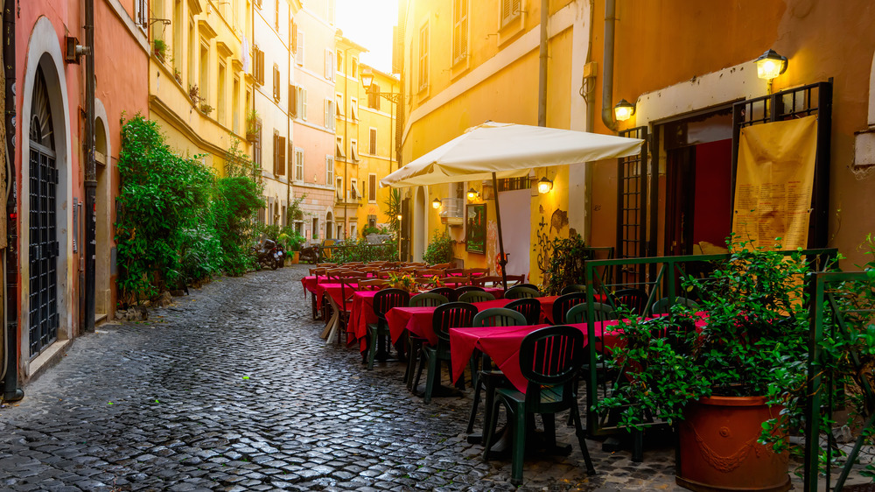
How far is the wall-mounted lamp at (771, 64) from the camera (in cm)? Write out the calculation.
Edge pixels: (754, 62), (788, 62)
Real size ≈ 28.2 cm
Size in the image = 788 − 754 = 34 px
Focal length ≈ 720 px
Distance = focal length × real size ÷ size in the image = 720 × 28.2 ÷ 34 = 597.2 cm
